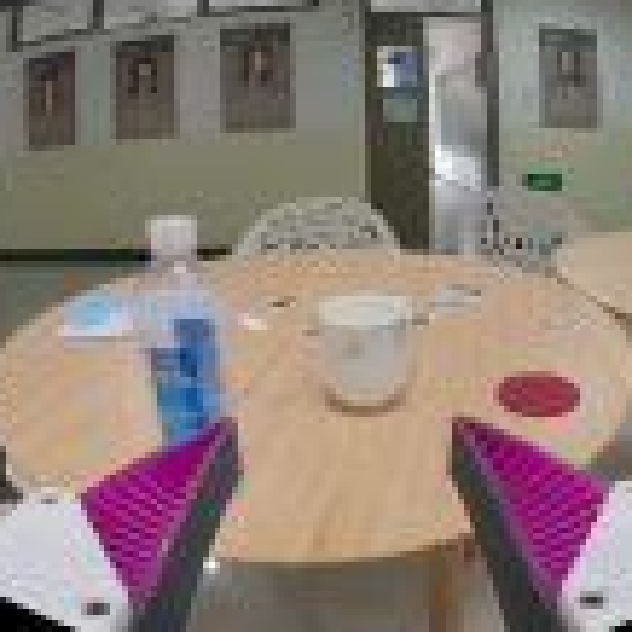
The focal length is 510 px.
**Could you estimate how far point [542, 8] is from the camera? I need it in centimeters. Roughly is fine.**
356 cm or so.

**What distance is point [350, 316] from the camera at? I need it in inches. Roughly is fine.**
Point [350, 316] sits about 21 in away.

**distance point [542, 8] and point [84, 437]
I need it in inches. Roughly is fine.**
Around 186 in, point to point.

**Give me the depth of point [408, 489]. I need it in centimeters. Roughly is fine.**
Close to 40 cm.

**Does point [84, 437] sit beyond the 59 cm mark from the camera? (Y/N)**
N

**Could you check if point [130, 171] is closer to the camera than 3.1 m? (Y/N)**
N

